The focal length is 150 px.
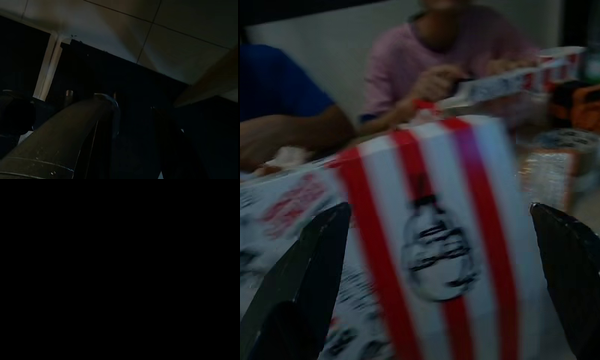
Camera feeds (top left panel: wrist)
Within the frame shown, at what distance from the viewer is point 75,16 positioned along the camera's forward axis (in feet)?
2.19

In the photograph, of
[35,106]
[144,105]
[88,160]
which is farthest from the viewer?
[144,105]

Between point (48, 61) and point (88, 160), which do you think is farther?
point (48, 61)

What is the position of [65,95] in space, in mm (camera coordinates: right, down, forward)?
(-245, 34, 684)

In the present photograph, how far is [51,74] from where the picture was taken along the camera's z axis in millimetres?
696

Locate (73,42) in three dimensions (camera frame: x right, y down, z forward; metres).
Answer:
(-0.207, -0.199, 0.675)

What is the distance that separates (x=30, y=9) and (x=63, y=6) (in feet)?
0.53

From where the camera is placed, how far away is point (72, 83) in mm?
683

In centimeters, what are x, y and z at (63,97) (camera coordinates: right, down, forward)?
(-26.1, 4.7, 69.4)

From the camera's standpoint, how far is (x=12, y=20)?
716 millimetres

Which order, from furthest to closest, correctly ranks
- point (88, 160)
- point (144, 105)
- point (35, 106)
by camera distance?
1. point (144, 105)
2. point (35, 106)
3. point (88, 160)

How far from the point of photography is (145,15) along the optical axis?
629 mm

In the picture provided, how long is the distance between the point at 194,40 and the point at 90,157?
0.67 metres

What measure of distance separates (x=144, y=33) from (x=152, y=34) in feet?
0.10

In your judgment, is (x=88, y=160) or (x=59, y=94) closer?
(x=88, y=160)

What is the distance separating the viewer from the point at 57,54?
0.69 meters

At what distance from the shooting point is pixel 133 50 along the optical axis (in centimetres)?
63.8

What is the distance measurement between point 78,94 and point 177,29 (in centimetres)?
50.7

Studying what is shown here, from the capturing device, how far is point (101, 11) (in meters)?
0.65

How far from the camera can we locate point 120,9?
64.0 centimetres

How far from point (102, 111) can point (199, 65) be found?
57.2cm

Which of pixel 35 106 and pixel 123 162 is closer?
pixel 35 106

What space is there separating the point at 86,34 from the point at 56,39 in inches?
5.64
